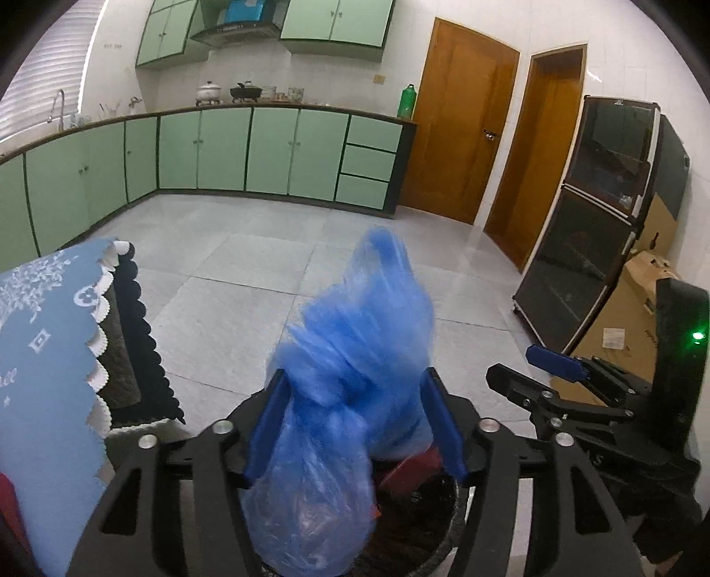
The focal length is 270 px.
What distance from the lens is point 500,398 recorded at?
2.554ft

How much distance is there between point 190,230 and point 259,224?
43.2cm

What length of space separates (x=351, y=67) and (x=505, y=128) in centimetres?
152.4

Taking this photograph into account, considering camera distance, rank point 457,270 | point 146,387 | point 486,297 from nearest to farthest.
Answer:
point 146,387, point 486,297, point 457,270

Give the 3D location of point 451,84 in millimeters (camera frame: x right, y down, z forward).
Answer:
(853, -1914, 1717)

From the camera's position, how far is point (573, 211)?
851mm

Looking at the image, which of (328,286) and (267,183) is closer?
(328,286)

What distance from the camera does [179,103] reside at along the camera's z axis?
5.698 feet

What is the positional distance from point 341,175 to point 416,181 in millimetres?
837

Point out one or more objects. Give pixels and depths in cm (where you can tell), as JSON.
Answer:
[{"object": "crumpled blue plastic bag", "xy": [350, 349], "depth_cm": 12.1}, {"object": "blue patterned cloth", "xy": [48, 336]}, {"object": "counter bearing pots", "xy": [208, 92], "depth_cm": 152.2}, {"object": "green bottle", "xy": [406, 101], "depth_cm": 164.7}, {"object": "black-lined trash bin", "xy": [443, 532]}]

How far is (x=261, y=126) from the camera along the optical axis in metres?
1.584

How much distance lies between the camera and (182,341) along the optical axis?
2.434 ft

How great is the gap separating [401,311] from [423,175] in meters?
2.487

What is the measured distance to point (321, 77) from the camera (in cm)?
172.8

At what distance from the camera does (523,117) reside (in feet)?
5.610

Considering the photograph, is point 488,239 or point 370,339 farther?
point 488,239

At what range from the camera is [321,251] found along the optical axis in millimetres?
1365

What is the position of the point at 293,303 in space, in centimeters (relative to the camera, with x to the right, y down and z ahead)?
(-23.0, 0.7, 100.0)
